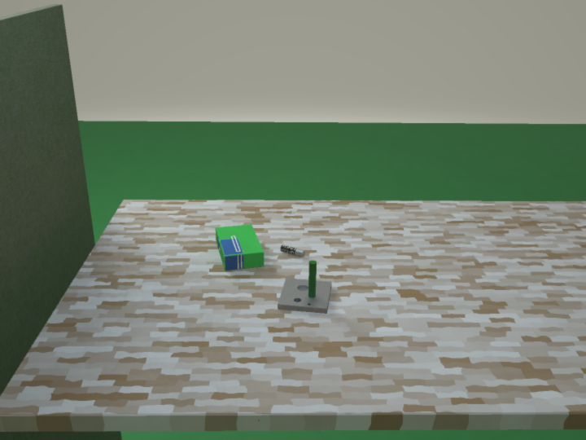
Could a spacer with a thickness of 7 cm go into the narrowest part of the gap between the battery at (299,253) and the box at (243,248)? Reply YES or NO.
NO
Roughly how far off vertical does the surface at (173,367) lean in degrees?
90
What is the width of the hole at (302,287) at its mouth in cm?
2
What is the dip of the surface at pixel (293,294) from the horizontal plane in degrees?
1
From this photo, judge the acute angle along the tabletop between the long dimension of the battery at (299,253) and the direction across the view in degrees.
30
